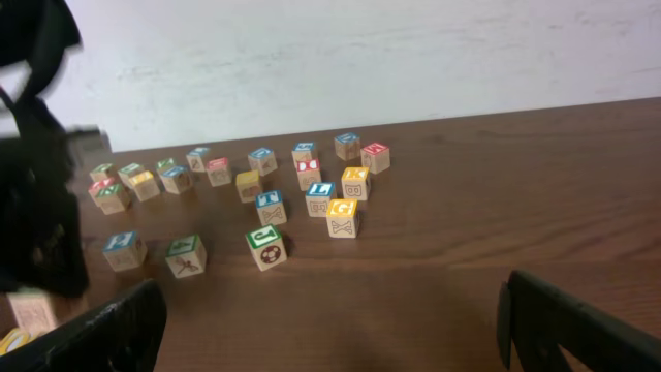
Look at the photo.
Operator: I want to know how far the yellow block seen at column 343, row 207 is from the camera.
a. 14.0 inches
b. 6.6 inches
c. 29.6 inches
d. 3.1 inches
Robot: a
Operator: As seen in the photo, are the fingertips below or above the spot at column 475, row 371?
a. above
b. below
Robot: a
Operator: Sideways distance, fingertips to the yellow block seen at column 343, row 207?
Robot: Right by 0.6 inches
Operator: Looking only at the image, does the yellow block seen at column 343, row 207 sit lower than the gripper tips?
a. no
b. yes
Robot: a
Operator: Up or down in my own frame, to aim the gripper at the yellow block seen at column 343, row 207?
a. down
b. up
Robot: a
